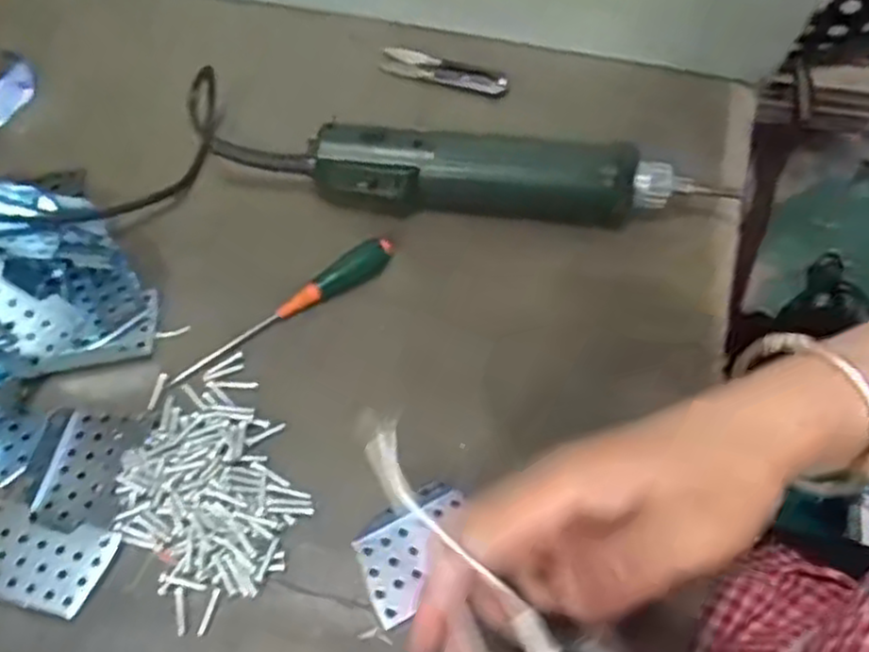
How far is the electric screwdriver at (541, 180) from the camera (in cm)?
43.5
